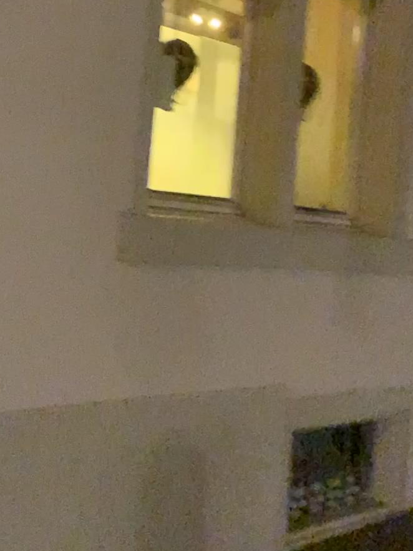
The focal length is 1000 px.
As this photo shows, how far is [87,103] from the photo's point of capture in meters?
3.29

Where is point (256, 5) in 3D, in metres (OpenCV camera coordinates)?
(0.22, -1.15, 4.20)

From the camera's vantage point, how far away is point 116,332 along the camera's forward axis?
3.51 meters

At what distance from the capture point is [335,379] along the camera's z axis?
4690 mm

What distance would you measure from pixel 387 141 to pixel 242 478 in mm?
1775

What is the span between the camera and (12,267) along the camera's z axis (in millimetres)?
3122

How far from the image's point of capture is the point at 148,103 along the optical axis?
357 centimetres

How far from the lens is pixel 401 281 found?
5.04m

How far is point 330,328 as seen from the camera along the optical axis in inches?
181

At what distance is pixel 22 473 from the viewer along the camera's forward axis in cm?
324

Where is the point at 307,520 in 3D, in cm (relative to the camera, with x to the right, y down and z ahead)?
(45, 109, 471)

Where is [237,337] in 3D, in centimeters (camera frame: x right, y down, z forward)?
(12, 24, 405)

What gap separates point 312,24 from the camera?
476cm
